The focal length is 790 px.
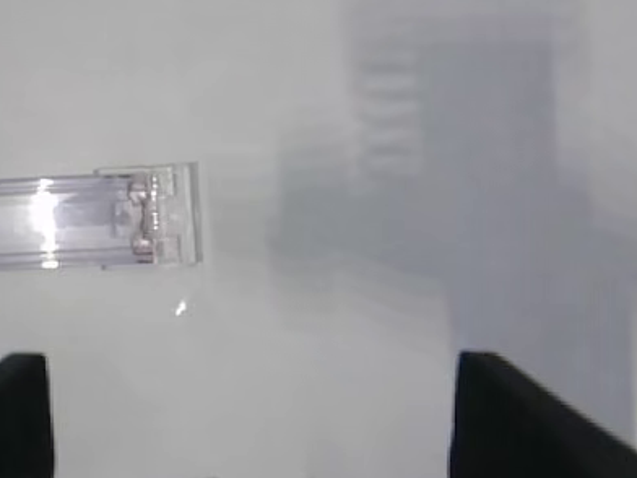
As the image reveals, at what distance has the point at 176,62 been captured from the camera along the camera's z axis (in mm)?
288

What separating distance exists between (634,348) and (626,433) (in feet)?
0.11

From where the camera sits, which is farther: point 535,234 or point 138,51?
point 535,234

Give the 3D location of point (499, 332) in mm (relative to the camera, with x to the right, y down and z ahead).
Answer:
(69, 36, 312)

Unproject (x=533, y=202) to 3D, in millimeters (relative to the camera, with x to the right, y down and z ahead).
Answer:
(80, -14, 306)

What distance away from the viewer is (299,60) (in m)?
0.29

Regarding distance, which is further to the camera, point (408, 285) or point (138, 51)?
point (408, 285)

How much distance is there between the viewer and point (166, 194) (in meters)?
0.29

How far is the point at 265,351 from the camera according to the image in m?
0.31

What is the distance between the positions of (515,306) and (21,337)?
0.19m

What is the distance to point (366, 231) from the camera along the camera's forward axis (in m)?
0.30

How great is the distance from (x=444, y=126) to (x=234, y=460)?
15.2 cm

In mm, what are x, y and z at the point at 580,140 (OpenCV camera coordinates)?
(96, -36, 304)

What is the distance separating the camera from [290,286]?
30.3 centimetres

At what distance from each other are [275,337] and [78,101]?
0.12 m

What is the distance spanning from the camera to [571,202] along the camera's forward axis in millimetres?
307

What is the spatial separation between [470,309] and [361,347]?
4.4cm

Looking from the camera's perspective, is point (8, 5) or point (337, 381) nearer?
point (8, 5)

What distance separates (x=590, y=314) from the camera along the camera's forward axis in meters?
0.31

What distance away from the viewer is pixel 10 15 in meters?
0.28

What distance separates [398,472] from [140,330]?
0.12m
